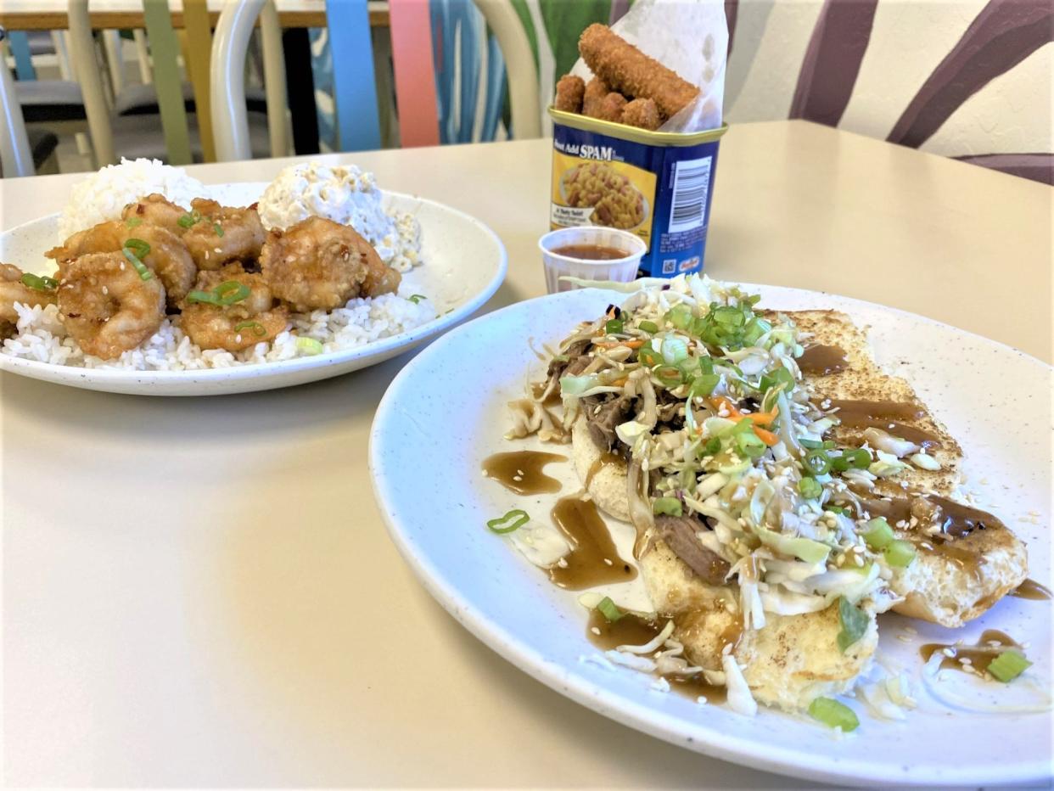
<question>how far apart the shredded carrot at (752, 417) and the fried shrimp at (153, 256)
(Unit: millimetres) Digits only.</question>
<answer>286</answer>
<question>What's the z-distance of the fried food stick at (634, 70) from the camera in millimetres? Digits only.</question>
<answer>532</answer>
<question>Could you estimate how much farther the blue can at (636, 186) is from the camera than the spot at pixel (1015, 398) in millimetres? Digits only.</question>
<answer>74</answer>
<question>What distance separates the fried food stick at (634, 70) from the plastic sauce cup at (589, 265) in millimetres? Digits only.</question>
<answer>110</answer>
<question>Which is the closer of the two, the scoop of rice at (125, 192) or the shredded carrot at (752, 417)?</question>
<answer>shredded carrot</answer>
